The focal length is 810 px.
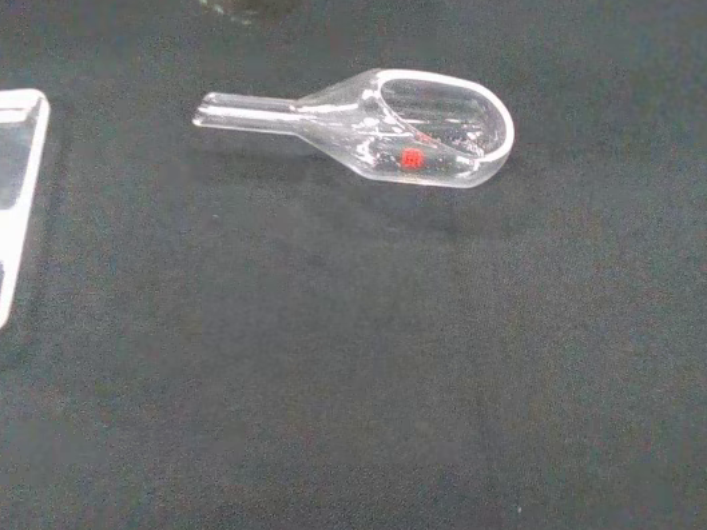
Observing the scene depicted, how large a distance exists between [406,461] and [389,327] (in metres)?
0.043

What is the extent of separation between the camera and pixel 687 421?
23.3 cm

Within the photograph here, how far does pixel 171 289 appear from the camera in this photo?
26.3cm

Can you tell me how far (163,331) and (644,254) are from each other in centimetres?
15.5

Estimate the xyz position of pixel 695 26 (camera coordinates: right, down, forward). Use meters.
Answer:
(0.133, -0.093, 0.317)

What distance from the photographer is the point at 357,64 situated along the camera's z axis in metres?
0.314

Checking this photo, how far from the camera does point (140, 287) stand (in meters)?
0.264

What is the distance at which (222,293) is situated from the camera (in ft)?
0.858

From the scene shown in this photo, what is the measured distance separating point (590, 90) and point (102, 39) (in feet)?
0.621

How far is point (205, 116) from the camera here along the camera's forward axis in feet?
0.994

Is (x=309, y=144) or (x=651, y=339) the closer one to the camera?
(x=651, y=339)

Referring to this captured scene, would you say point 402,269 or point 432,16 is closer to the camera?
point 402,269

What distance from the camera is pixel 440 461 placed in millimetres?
229

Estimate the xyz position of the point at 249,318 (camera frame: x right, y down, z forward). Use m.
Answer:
(-0.033, 0.017, 0.256)

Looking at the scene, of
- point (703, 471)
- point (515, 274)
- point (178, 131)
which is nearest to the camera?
point (703, 471)

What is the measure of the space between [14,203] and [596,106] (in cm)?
20.8

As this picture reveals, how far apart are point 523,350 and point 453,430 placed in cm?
3.4

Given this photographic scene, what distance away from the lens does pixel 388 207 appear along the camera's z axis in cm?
27.7

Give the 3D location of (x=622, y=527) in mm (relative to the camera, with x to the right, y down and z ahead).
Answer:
(72, 71, 218)

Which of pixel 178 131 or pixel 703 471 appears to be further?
pixel 178 131

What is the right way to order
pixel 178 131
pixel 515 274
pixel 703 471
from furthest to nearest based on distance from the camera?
pixel 178 131, pixel 515 274, pixel 703 471

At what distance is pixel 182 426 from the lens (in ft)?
0.783
